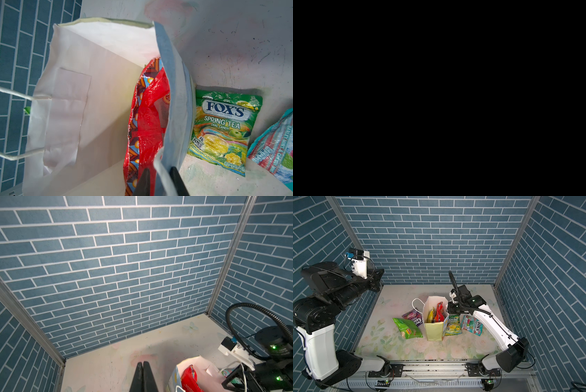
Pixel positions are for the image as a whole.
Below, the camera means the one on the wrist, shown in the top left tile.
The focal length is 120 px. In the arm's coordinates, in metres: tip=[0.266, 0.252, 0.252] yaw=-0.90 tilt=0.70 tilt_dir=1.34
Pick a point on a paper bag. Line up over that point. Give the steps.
Paper bag: pixel (78, 105)
Where the gripper would land: (198, 133)
Error right in the picture ≈ -0.130 m
Error up in the picture ≈ 0.056 m
Picture right, in the arm's axes = (cos(yaw), sin(yaw)) = (cos(-0.90), sin(-0.90)) = (0.622, -0.783)
Picture up, in the arm's axes = (-sin(yaw), cos(yaw)) = (0.783, 0.622)
Move = error right × picture right + error up × picture up = -0.130 × (0.622, -0.783) + 0.056 × (0.783, 0.622) = (-0.037, 0.137) m
Target = tip + move = (0.266, 0.252) + (-0.037, 0.137) = (0.229, 0.389) m
Length of the move = √((-0.037)² + 0.137²) = 0.142 m
Already lined up (within 0.02 m)? 0.142 ≥ 0.02, so no
